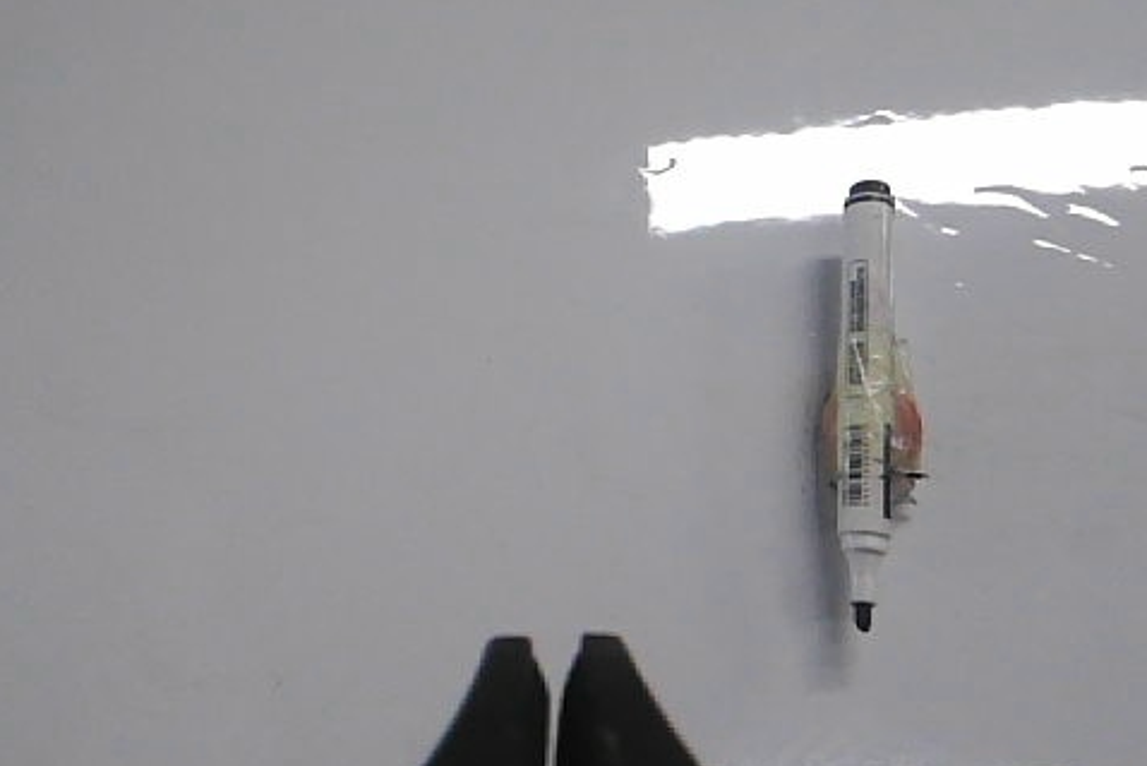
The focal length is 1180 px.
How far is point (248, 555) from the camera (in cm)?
34.6
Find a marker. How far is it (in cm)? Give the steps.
Location: (869, 354)
Edges: (862, 181), (870, 627)
Apparent size = sqrt((870 - 862)^2 + (627 - 181)^2) = 446 px
Real size ≈ 13.6 cm
Depth = focal length * real size / apparent size = 1180 * 13.6 / 446 = 36.0 cm
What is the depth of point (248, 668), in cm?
33.3
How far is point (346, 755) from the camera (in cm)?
32.5
